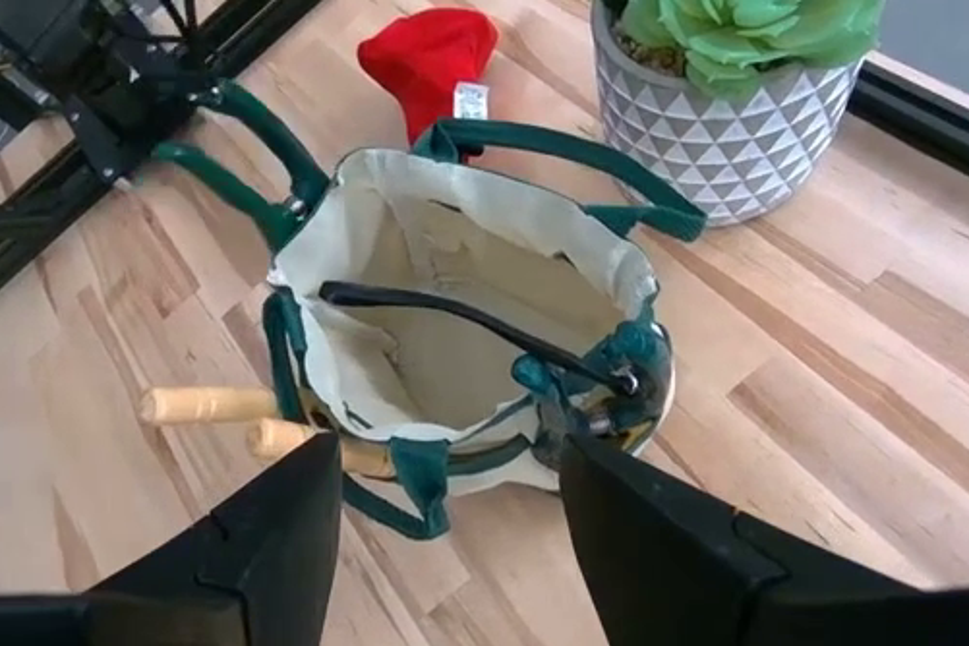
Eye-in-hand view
Suppose a cable pulls the small white tag at pixel column 470, row 93 and the wooden handle at pixel column 372, row 463 toward the lens at the same speed. Does the wooden handle at pixel column 372, row 463 arrive first?
yes
Ranked by vertical place in the image, with rank 1 nearest the top edge, which of the small white tag at pixel column 470, row 93 or the wooden handle at pixel column 372, row 463 has the lower-numbered rank?
the small white tag
If both were the same real size, which would look bigger in the photo: the wooden handle at pixel column 372, row 463 or the small white tag at pixel column 470, row 93?
the wooden handle
